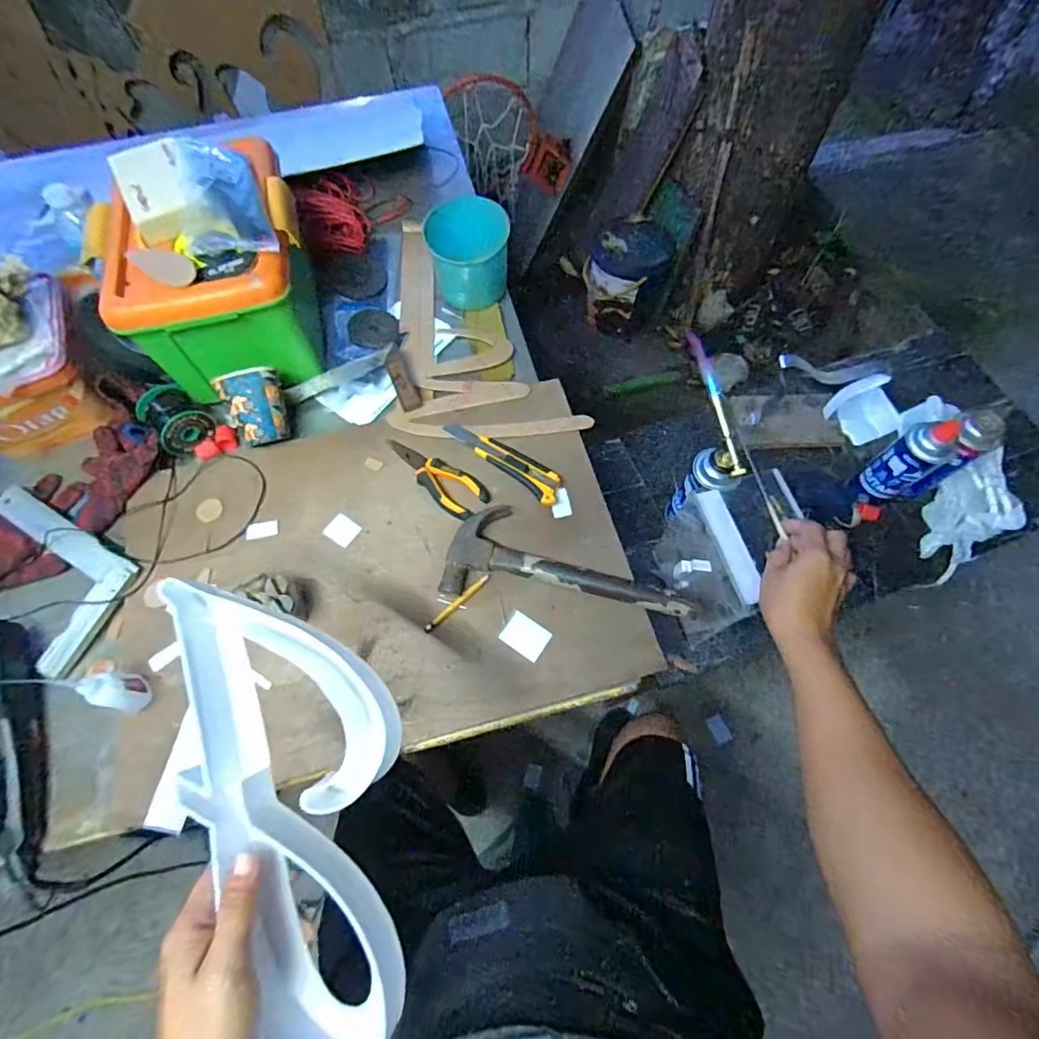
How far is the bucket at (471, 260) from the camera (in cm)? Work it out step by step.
Edges: (466, 195), (466, 311)
True size parallel to the image plane ≈ 17.4 cm
Size in pixels = 311 - 195 = 116 px
Focal length ≈ 520 px
Depth = focal length * true size / size in pixels = 520 * 17.4 / 116 = 78.0 cm
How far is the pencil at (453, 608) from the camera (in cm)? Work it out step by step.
Edges: (424, 631), (489, 577)
True size parallel to the image plane ≈ 9.9 cm
Size in pixels = sqrt((489 - 424)^2 + (631 - 577)^2) = 85 px
Depth = focal length * true size / size in pixels = 520 * 9.9 / 85 = 60.6 cm
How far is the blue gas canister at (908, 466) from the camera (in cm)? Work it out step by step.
Edges: (859, 497), (960, 421)
True size parallel to the image plane ≈ 18.9 cm
Size in pixels = sqrt((960 - 859)^2 + (497 - 421)^2) = 126 px
Depth = focal length * true size / size in pixels = 520 * 18.9 / 126 = 78.0 cm
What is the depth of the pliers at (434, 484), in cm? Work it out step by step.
Edges: (392, 439), (484, 504)
True size parallel to the image plane ≈ 14.5 cm
Size in pixels = sqrt((484 - 392)^2 + (504 - 439)^2) = 113 px
Depth = focal length * true size / size in pixels = 520 * 14.5 / 113 = 66.7 cm
